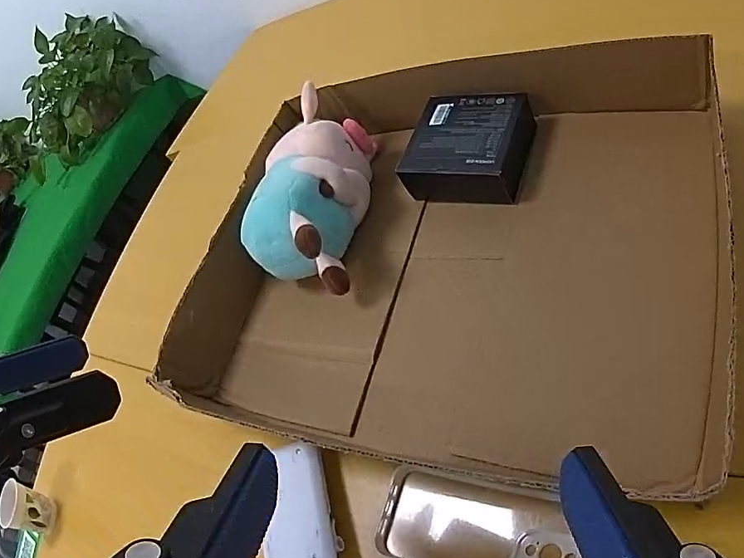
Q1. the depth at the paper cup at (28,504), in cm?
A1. 47.6 cm

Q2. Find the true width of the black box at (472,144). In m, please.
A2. 0.110 m

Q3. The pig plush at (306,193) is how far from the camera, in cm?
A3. 39.9 cm

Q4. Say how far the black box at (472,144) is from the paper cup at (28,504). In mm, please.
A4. 663 mm

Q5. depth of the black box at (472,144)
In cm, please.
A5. 40.3 cm

